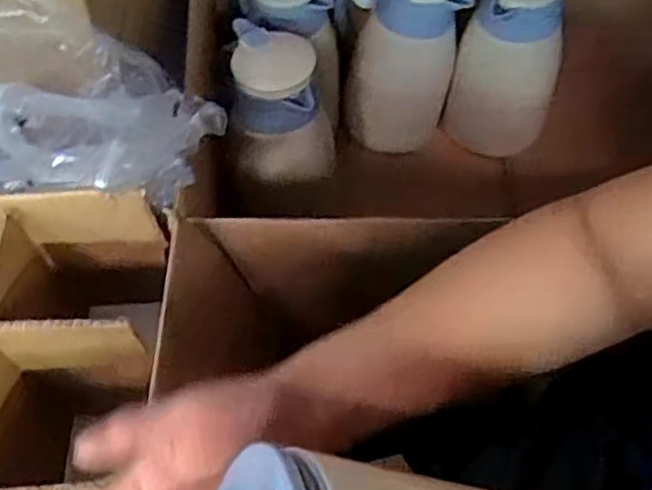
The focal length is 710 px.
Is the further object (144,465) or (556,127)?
(556,127)

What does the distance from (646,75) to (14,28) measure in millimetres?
840

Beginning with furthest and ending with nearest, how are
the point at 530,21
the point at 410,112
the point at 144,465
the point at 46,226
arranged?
the point at 410,112, the point at 530,21, the point at 46,226, the point at 144,465

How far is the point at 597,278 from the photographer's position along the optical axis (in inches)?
14.84

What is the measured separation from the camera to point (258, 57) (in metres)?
0.728

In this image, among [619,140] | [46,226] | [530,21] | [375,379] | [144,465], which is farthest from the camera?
[619,140]

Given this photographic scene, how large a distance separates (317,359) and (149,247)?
0.269 metres

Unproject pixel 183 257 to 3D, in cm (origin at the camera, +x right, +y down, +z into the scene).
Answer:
(-11.8, 1.1, 58.1)

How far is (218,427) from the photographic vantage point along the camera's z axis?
0.335 metres

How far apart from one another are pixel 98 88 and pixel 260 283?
8.75 inches

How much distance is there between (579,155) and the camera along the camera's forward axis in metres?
1.077

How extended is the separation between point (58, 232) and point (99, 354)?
0.110m

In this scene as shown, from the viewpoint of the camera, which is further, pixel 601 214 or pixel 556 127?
pixel 556 127

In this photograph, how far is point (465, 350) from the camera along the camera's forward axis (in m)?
0.383

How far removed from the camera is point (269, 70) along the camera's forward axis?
728 mm

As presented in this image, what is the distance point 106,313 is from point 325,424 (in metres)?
0.393

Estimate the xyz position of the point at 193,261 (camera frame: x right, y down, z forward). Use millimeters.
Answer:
(-110, 14, 585)

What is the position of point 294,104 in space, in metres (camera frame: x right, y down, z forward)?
(-0.034, -0.145, 0.740)

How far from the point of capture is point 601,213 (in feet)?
1.309

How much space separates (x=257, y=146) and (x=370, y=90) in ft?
0.802

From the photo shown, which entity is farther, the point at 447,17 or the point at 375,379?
the point at 447,17

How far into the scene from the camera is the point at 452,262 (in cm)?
41.8

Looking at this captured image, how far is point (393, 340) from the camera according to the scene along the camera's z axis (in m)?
0.381
